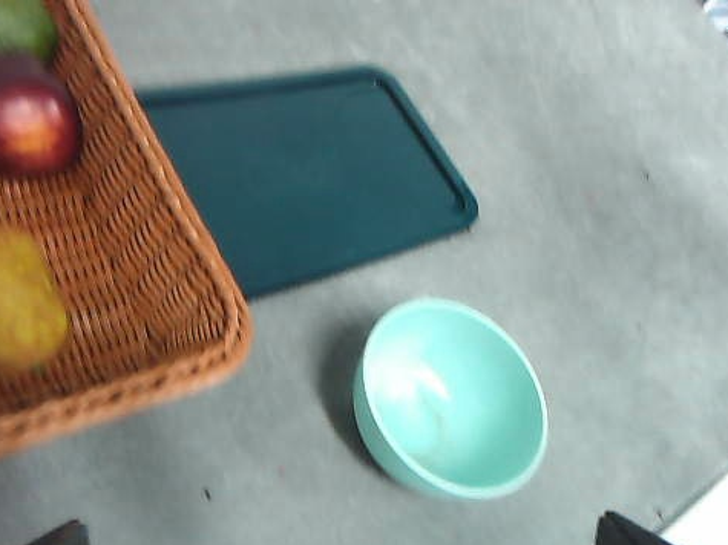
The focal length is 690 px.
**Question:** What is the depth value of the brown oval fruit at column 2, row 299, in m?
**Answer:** Maybe 0.308 meters.

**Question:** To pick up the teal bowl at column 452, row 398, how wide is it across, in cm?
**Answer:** That'd be about 12.0 centimeters.

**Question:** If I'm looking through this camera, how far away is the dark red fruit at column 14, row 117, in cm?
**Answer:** Roughly 35.0 centimeters from the viewpoint.

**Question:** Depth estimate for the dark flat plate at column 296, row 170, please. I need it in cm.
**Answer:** Roughly 49.4 centimeters.

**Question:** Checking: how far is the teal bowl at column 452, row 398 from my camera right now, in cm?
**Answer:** Roughly 45.9 centimeters from the viewpoint.

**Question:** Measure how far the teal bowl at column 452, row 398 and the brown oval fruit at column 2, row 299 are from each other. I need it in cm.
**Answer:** My estimate is 27.3 centimeters.

